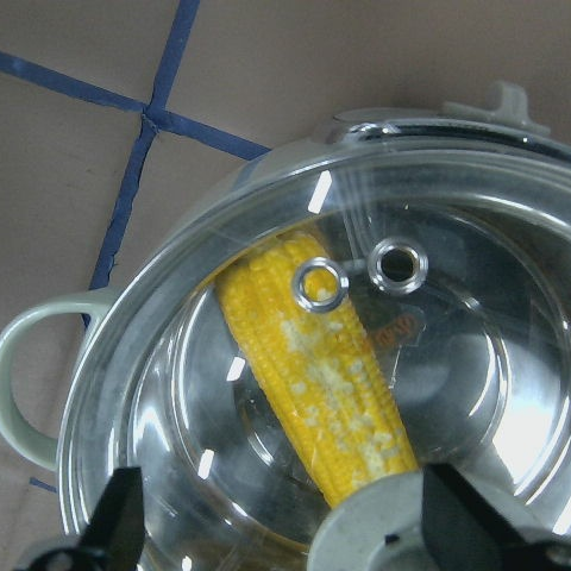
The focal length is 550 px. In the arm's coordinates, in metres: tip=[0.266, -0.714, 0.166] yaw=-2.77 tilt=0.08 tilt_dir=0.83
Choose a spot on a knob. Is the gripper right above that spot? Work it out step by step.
Knob: pixel (381, 524)
Where the gripper would land: (281, 406)
Gap right in the image ≈ 0.026 m
Gap up in the image ≈ -0.004 m
Image right, in the arm's axes = (cos(yaw), sin(yaw)) = (cos(-2.77), sin(-2.77)) = (-0.932, -0.363)
Image up, in the arm's axes = (-sin(yaw), cos(yaw)) = (0.363, -0.932)
Move = gap right · image right + gap up · image up = 0.026 · (-0.932, -0.363) + (-0.004) · (0.363, -0.932) = (-0.026, -0.006) m
Goal = tip + move = (0.266, -0.714) + (-0.026, -0.006) = (0.240, -0.720) m
Distance to move = √((-0.026)² + (-0.006)²) = 0.027 m
Lined up (within 0.02 m)? 0.027 ≥ 0.02, so no
